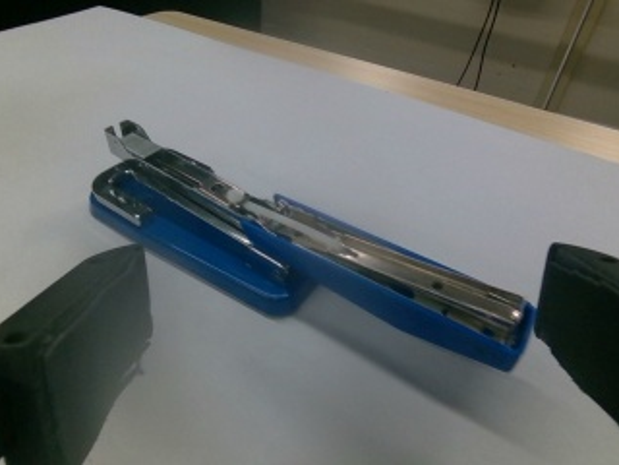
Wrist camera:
Question: Let me know the depth of the stapler at x=302, y=254.
Answer: 16.5 centimetres.

Question: Let me know the depth of point x=68, y=431.
Answer: 6.0 centimetres.

Question: Let me know the depth of point x=471, y=188.
Answer: 24.9 centimetres.

Question: Let me know the depth of point x=134, y=204.
Answer: 20.6 centimetres.

Question: Let me know the depth of point x=397, y=291.
Answer: 14.9 centimetres.

Question: Let me know the depth of point x=416, y=415.
Answer: 14.8 centimetres.

